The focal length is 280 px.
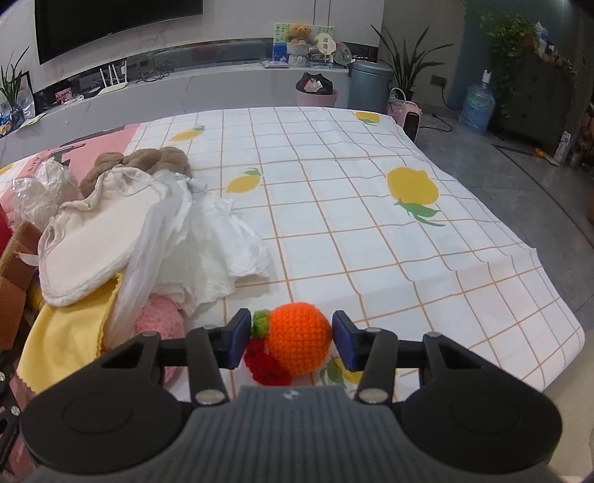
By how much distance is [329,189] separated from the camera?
29.6 cm

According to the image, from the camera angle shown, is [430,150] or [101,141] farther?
[430,150]

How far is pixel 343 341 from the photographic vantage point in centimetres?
10.7

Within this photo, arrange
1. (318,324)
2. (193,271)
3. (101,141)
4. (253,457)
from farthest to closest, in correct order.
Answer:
(101,141)
(193,271)
(318,324)
(253,457)

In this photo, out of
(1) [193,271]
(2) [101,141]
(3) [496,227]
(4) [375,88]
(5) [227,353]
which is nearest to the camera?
(5) [227,353]

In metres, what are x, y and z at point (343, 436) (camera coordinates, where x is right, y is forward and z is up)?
(0.010, 0.045, -0.036)

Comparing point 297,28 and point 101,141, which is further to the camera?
point 297,28

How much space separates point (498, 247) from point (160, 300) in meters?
0.328

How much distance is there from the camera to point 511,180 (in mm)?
1270

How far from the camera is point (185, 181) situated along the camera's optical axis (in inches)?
8.47

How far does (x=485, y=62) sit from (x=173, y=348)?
2.698 m

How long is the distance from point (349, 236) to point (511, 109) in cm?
259.0

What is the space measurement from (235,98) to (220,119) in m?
1.171

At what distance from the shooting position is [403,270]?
8.71 inches

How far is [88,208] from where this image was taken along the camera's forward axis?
0.645 feet

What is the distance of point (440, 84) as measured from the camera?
170.5 centimetres

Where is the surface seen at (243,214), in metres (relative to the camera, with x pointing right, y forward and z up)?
(-0.046, 0.262, 0.035)

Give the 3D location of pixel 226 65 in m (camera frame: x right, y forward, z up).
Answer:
(-0.400, 1.395, 1.128)

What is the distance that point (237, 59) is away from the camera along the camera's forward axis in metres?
1.435

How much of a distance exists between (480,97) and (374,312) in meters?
2.330

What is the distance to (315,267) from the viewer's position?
0.221 metres

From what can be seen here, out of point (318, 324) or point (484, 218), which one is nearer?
point (318, 324)

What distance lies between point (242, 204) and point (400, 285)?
16.7 centimetres
